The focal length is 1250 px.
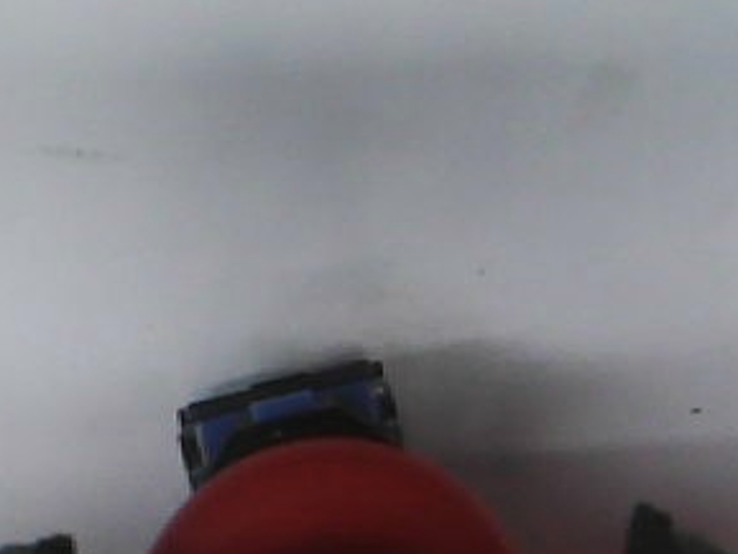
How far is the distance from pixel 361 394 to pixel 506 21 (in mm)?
63

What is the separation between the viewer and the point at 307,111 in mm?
195

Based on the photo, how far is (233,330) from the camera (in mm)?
194

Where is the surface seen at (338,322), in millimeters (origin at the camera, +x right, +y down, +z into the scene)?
(-5, 7, 196)

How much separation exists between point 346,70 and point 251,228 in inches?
1.12

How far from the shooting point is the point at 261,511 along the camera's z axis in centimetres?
12.0

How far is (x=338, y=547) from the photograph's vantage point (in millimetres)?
119

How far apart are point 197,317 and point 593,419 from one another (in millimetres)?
65

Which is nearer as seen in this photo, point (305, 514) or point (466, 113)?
point (305, 514)

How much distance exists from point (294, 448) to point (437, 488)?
15 millimetres

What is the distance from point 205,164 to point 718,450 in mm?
93

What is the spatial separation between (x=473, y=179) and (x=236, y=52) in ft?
0.137

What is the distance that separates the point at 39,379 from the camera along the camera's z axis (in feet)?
0.627

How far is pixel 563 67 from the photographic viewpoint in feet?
0.652

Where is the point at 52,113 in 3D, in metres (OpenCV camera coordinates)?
(-0.048, -0.025, 0.191)

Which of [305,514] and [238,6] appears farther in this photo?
[238,6]

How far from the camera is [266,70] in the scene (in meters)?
0.194

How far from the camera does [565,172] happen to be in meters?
0.199

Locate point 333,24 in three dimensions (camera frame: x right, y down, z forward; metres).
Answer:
(-0.006, -0.039, 0.195)

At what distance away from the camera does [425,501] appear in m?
0.120

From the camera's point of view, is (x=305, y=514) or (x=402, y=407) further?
(x=402, y=407)
